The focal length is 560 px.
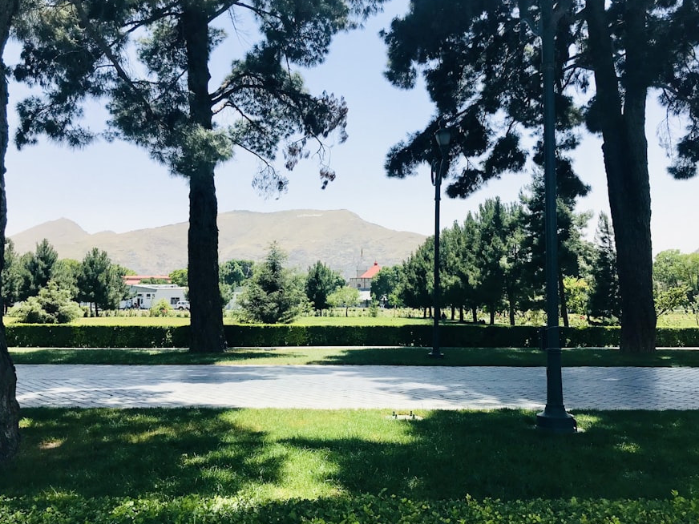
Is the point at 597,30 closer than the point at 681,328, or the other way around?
the point at 597,30

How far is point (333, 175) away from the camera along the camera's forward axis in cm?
1755

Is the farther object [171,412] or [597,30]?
[597,30]

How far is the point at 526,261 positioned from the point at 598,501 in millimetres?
24248

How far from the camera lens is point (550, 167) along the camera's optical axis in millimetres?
6912

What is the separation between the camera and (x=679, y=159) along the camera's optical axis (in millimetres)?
17117

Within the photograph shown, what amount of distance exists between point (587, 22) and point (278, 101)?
935cm

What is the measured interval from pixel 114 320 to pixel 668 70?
3849cm

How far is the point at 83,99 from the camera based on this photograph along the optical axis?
14886 millimetres

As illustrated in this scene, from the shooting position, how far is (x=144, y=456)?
528 cm

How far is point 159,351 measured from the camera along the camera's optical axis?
17.3 metres

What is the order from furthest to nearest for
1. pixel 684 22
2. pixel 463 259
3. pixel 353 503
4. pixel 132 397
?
pixel 463 259, pixel 684 22, pixel 132 397, pixel 353 503

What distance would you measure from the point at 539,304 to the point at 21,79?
24.0m

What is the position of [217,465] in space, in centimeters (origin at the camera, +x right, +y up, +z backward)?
(-117, -180, -500)

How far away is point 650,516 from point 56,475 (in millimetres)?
4419

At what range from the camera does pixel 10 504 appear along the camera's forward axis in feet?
11.1

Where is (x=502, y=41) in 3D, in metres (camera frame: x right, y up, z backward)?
(4.79, 6.93, -17.54)

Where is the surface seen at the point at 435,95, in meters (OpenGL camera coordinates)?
(2.75, 5.30, -17.84)

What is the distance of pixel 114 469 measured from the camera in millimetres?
4914

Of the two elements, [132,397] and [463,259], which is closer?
[132,397]

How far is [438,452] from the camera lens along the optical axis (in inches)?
213

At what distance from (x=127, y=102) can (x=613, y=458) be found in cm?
1286

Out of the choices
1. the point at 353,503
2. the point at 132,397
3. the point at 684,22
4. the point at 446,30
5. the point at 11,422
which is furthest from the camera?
the point at 446,30
